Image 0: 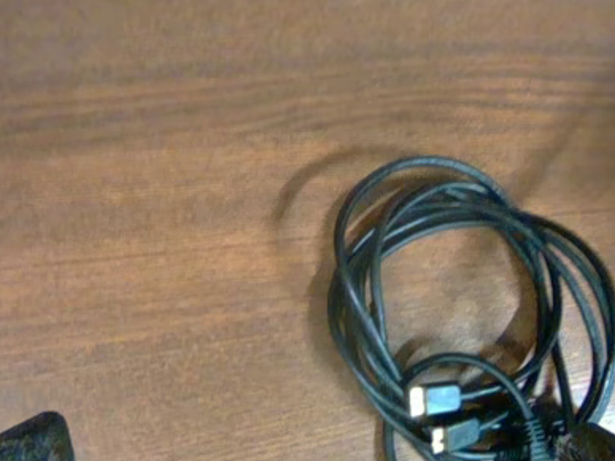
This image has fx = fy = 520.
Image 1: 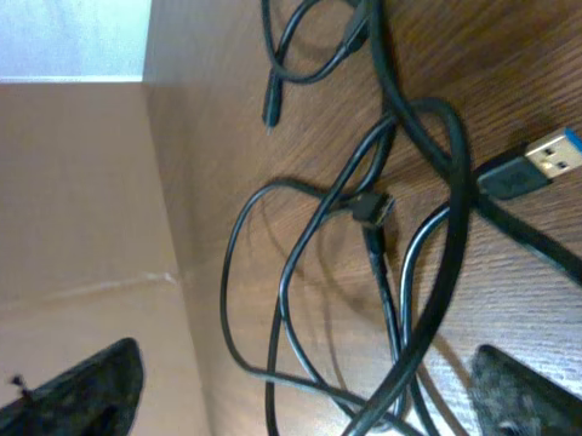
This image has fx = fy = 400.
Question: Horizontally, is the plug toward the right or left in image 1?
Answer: right

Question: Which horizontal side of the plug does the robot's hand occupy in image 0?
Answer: left

